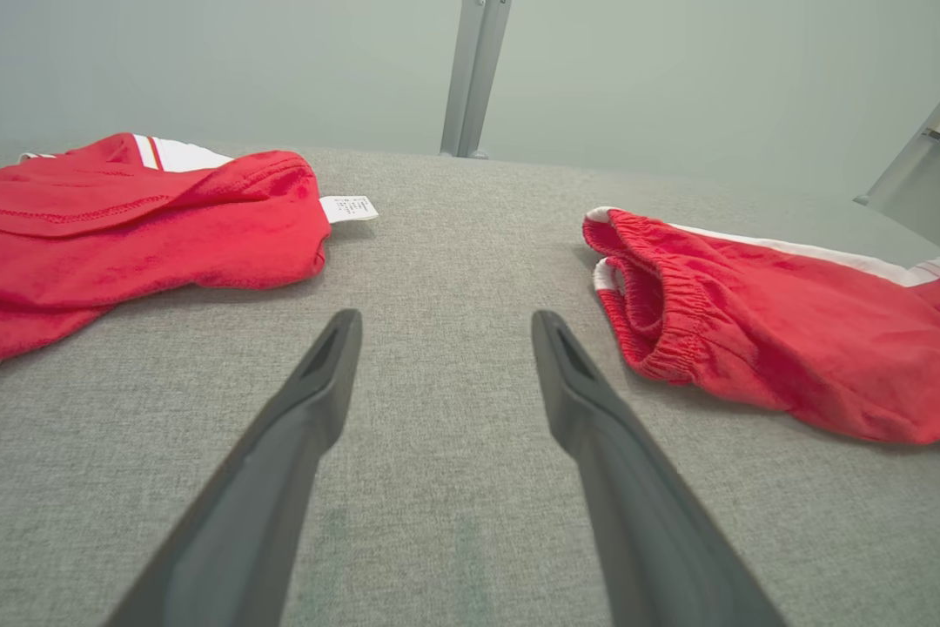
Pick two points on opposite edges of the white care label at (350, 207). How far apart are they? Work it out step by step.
True size ≈ 3.0 cm
Endpoints: (324, 210), (371, 205)
Size in pixels = √((371 - 324)² + (210 - 205)²) = 47 px
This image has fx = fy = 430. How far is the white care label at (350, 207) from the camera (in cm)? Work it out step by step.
Distance from the camera = focal length × true size / size in pixels = 430 × 3.0 / 47 = 27.4 cm
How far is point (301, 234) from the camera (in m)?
0.23
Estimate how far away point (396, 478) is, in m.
0.17
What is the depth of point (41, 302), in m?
0.18
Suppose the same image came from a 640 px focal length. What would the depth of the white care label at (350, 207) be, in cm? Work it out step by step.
Distance from the camera = focal length × true size / size in pixels = 640 × 3.0 / 47 = 40.9 cm
